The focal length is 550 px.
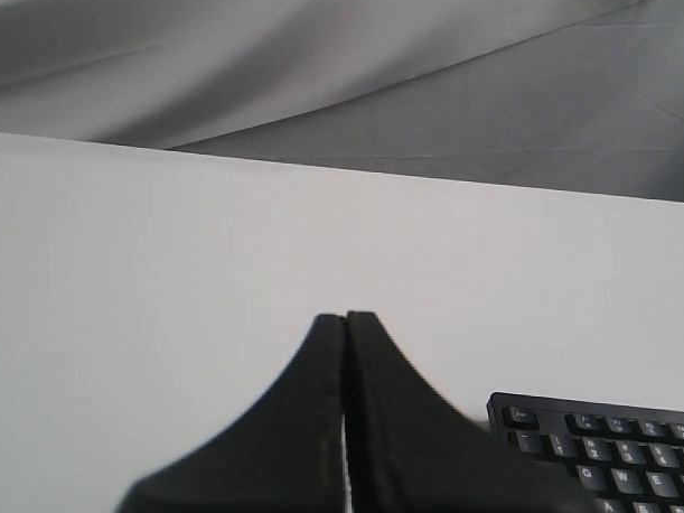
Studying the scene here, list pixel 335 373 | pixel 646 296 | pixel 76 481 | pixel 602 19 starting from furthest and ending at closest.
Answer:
pixel 602 19 > pixel 646 296 > pixel 76 481 > pixel 335 373

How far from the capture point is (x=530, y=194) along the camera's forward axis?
1.992 ft

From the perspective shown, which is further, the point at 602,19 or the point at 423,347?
the point at 602,19

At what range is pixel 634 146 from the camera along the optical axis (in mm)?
995

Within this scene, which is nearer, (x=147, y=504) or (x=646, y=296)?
(x=147, y=504)

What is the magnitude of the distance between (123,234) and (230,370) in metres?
0.196

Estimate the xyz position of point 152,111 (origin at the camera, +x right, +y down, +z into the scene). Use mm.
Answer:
(-336, -258, 972)

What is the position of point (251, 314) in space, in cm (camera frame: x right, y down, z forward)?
(-6.9, 4.4, 42.1)

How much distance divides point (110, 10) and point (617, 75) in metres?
0.839

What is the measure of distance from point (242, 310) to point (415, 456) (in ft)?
1.216

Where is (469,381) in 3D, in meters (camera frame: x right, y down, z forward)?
(0.087, 0.084, 0.381)

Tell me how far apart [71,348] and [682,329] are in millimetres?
459

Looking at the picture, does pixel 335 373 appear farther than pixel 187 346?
No

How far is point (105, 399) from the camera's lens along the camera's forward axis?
34.7 centimetres

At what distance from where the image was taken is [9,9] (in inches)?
33.17

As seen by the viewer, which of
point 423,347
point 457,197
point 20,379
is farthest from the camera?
point 457,197

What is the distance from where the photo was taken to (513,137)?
0.999 m

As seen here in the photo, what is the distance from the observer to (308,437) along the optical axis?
69mm

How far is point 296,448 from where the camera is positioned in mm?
66

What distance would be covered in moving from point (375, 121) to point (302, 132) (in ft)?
0.450

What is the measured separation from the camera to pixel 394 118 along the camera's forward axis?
991mm

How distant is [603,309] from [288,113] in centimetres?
68.6

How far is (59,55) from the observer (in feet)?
2.949
